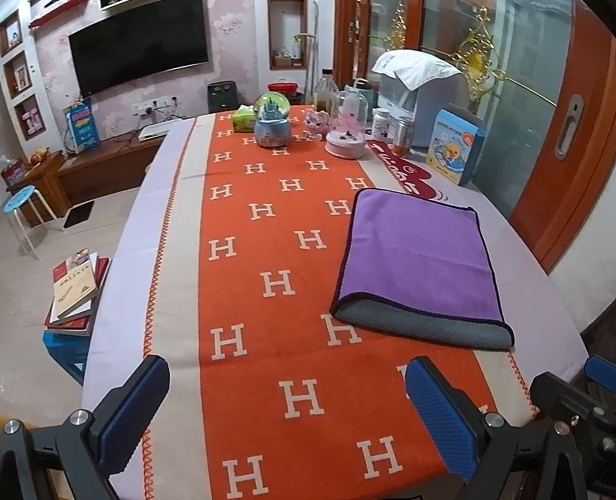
Which is the more faraway one, the pink dome at (347, 128) or the table at (176, 252)? Tell me briefly.
The pink dome sits farther back.

Which is the more faraway one, point (478, 378) or the snow globe at (271, 121)? Tell me briefly.
The snow globe at (271, 121) sits farther back.

Which is the more faraway one, the blue box at (454, 144) or the purple towel at (417, 254)? Tell me briefly.
The blue box sits farther back.

Which is the more faraway one, point (267, 359) or point (290, 97)? Tell me briefly.
Point (290, 97) sits farther back.

Which is the more faraway one, point (79, 202) or point (184, 256)? Tell me briefly.
Point (79, 202) sits farther back.

